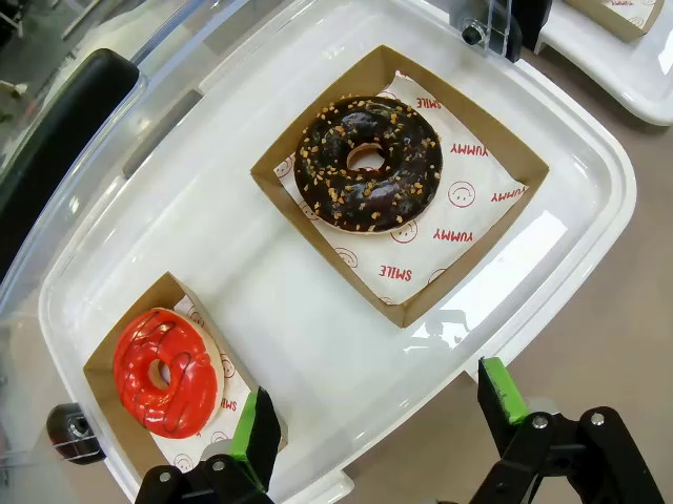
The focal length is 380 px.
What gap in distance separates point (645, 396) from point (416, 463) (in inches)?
6.84

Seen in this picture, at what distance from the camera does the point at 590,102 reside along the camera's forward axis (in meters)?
0.226

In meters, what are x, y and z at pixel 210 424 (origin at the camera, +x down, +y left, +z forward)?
(0.121, 0.090, 0.247)

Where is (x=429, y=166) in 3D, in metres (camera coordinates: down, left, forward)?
(-0.053, -0.056, 0.216)

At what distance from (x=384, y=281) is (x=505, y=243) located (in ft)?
0.269

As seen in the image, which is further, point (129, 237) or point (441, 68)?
point (129, 237)

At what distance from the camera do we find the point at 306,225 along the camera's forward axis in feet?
0.775

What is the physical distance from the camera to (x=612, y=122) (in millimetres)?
221

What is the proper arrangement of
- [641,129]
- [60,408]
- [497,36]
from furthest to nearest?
[60,408] > [641,129] > [497,36]

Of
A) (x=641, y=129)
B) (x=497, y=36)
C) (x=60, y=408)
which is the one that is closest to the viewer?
(x=497, y=36)

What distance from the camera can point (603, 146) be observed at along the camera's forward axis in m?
0.200

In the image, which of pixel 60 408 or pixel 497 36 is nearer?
pixel 497 36

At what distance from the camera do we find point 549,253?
0.217 metres

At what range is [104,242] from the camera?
30.0 centimetres

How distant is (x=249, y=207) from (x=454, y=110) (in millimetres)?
159

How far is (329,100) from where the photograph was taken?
24.0 centimetres

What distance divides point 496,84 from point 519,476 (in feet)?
0.816

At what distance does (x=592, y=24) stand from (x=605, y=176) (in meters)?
0.147

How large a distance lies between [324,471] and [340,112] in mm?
228

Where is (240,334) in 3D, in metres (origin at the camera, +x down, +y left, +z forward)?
(0.054, 0.067, 0.259)

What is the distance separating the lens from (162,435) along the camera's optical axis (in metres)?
0.243

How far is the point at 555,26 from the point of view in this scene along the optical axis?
220 mm

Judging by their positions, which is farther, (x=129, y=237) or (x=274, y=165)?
(x=129, y=237)
